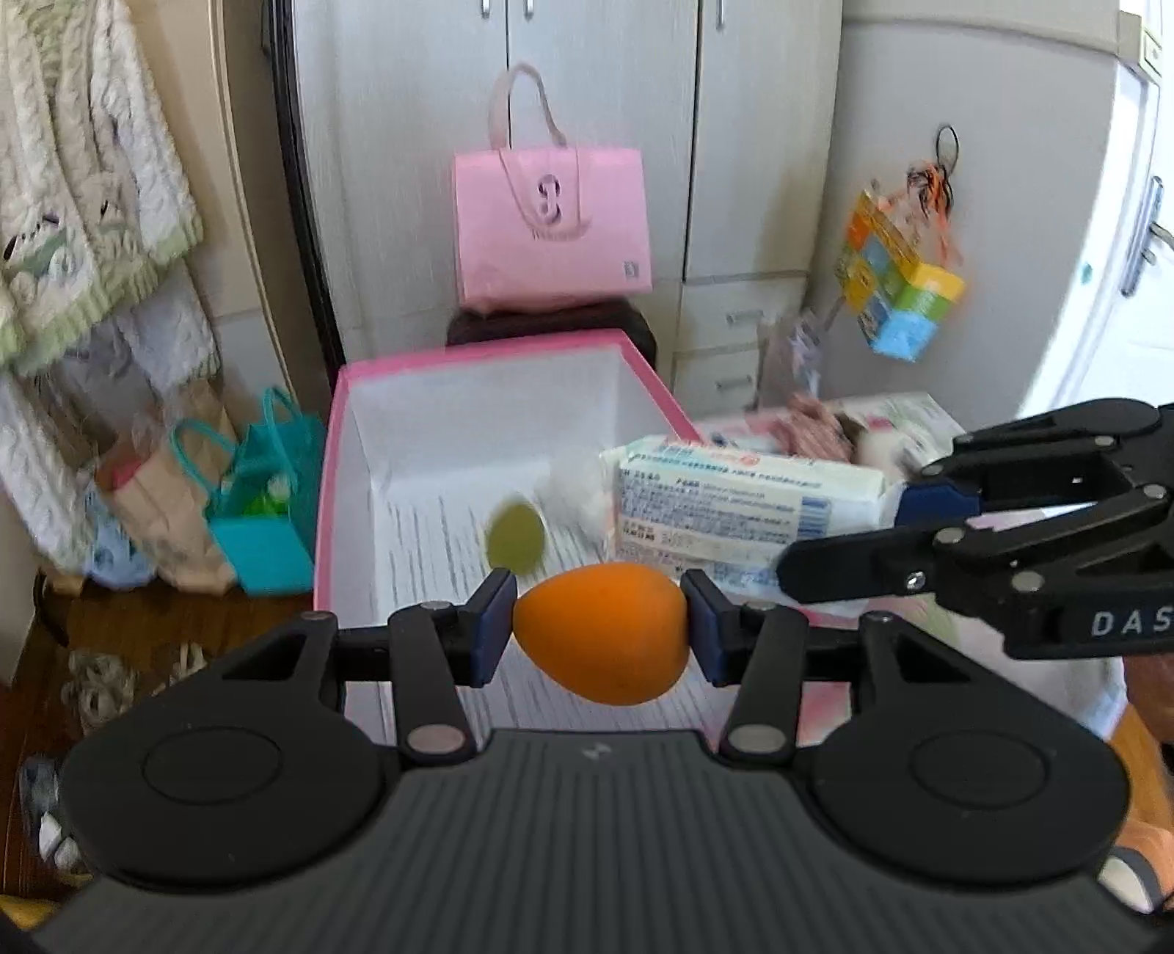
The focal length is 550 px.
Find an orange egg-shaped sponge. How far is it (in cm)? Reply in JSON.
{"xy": [605, 630], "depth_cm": 12.3}
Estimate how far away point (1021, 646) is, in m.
0.08
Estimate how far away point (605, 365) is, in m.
0.40
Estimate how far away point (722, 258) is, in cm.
111.6
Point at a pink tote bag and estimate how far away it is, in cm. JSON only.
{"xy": [552, 227], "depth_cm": 83.8}
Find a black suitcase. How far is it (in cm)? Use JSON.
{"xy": [467, 329], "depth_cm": 89.5}
